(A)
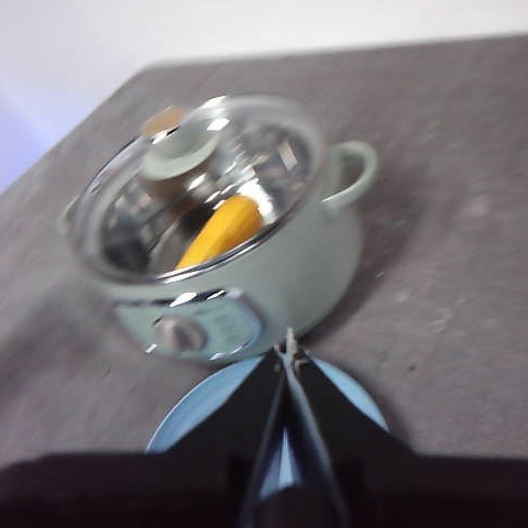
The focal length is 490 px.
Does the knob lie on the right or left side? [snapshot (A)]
Left
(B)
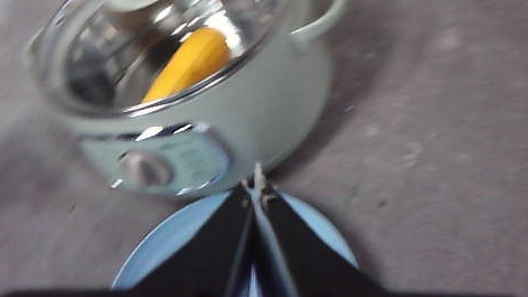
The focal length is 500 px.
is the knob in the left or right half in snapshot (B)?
Left
